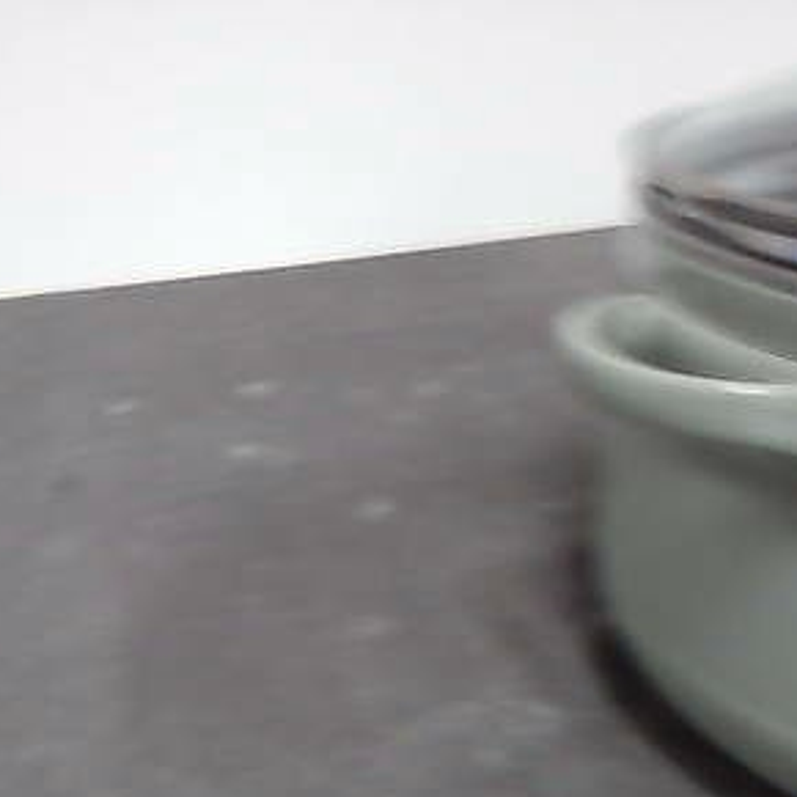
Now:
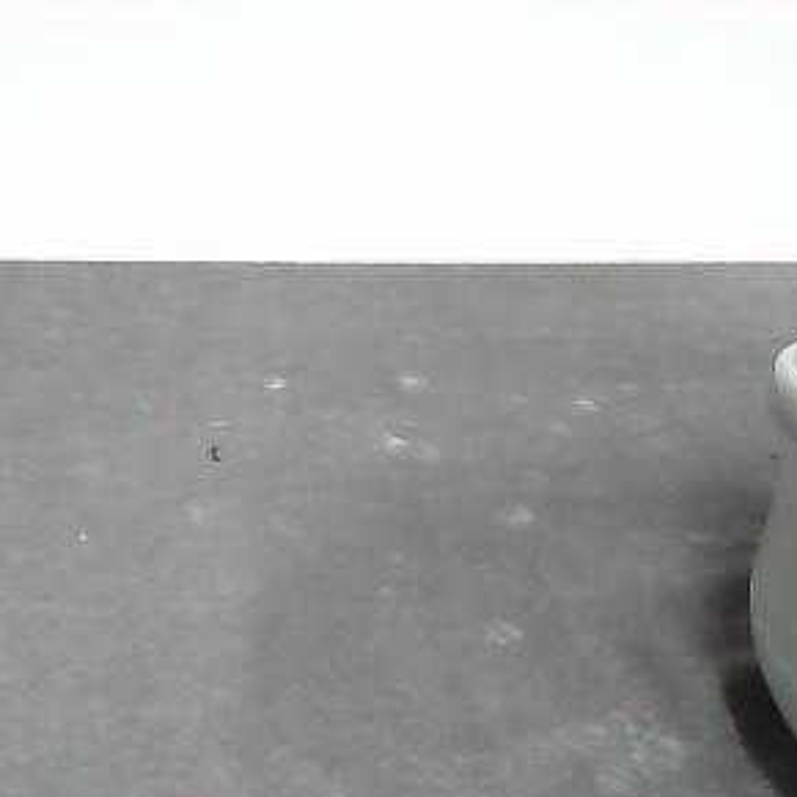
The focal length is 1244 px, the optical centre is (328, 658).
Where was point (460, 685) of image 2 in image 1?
[334, 682]
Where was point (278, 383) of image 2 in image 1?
[123, 408]
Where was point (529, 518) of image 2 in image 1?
[384, 508]
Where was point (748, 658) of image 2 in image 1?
[605, 618]
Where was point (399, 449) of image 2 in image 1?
[249, 457]
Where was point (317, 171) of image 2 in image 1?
[137, 192]
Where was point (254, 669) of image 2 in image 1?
[128, 695]
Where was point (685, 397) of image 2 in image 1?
[523, 371]
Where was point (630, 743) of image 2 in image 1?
[506, 716]
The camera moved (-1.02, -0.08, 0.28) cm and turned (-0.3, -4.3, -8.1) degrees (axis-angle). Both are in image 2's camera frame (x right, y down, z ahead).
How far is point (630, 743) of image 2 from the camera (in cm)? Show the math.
Same point in image 1: (506, 716)
Lens distortion: small
Corrected for the turn = (506, 716) rotated by (0.3, 4.3, 8.1) degrees = (592, 742)
Parallax in x = 592 - 630 = -38 px
Pixels from centre = 592 - 328 = 264 px
Depth = (focal length * move right - pixels from centre * move ahead) / parallax = (1244 * (-1.02) - 264 * 0.28) / (-38) = (-1268.88 - 73.92) / (-38) = -1342.8 / (-38) = 35.3 cm
